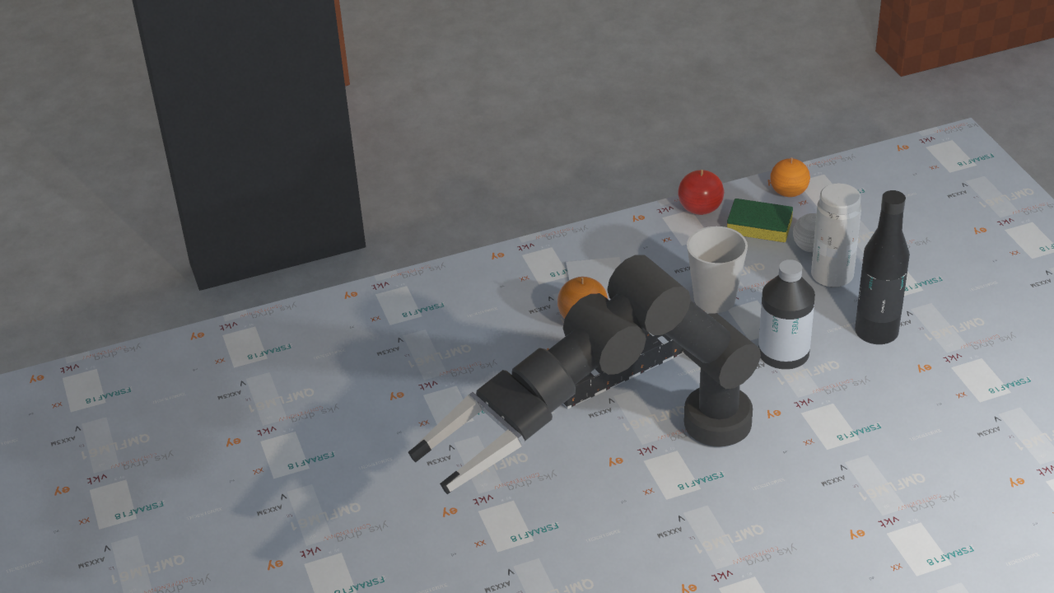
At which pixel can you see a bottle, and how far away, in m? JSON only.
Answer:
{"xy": [883, 275], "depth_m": 2.258}

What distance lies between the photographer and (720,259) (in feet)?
7.918

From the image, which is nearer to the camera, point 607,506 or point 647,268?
point 647,268

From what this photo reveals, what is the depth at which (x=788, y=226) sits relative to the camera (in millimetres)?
2511

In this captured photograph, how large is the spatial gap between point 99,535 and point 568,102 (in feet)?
7.367

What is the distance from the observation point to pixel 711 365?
2118 mm

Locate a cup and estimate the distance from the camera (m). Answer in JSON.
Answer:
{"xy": [715, 267], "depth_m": 2.330}

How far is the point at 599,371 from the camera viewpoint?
226.7 cm

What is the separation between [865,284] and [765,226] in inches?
9.90

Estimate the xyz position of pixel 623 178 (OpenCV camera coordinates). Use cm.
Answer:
(22.1, -27.0, 390.6)

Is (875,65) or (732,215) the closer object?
(732,215)

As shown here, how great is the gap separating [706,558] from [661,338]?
1.183ft

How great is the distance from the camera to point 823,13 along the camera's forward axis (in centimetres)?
440.2

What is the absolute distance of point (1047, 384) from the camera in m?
2.267

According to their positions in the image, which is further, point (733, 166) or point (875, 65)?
point (875, 65)

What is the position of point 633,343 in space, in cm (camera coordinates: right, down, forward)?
(12.4, 5.5, 198.2)

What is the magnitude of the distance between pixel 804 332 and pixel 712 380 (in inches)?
7.49

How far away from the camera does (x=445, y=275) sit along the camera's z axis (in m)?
2.484

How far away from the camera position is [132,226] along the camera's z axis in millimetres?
3840
